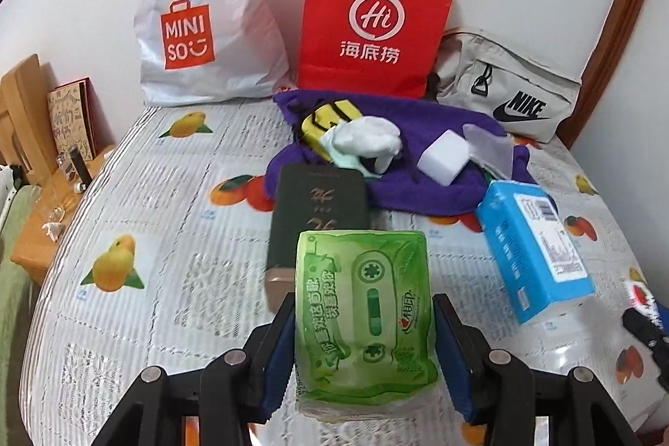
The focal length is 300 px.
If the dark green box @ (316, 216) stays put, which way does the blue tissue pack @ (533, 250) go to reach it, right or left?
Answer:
left
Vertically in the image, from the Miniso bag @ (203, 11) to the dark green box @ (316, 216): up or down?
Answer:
down
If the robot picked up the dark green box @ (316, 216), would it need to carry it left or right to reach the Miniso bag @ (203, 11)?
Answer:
left
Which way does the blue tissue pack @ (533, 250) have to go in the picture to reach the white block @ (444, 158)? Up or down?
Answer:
up
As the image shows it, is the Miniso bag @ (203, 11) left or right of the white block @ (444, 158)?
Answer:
left
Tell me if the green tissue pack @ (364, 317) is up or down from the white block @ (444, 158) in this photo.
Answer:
down
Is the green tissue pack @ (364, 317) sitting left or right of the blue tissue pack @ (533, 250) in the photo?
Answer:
left
